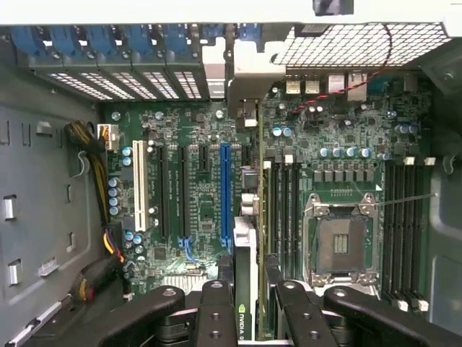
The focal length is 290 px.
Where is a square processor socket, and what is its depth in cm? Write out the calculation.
Pixel: (341, 235)
Endpoints: (340, 272), (341, 217)
Apparent span = sqrt((341 - 340)^2 + (272 - 217)^2) = 55 px
Real span: about 5.6 cm
Distance from the camera = focal length * real span / apparent span = 290 * 5.6 / 55 = 29.5 cm
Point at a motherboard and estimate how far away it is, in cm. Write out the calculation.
Pixel: (341, 157)
Endpoints: (109, 190), (426, 186)
Apparent span = sqrt((426 - 109)^2 + (190 - 186)^2) = 317 px
Real span: about 31.5 cm
Distance from the camera = focal length * real span / apparent span = 290 * 31.5 / 317 = 28.8 cm
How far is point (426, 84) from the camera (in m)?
0.276
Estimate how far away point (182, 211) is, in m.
0.277
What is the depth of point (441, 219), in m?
0.275
